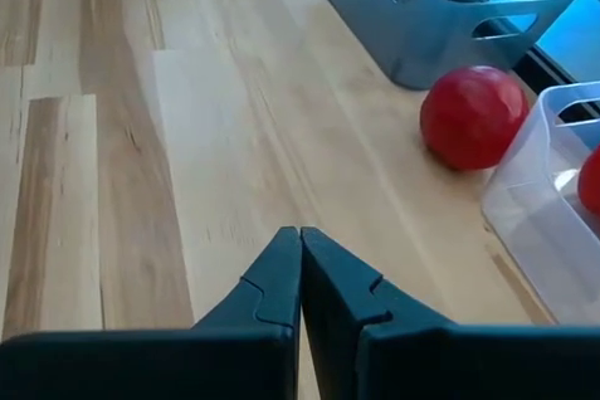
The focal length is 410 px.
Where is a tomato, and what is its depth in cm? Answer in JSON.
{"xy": [476, 108], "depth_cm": 25.2}
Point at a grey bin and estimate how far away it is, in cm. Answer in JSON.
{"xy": [442, 11], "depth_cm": 27.8}
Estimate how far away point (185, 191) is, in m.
0.250
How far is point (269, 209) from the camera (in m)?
0.249
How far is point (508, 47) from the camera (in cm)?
32.5
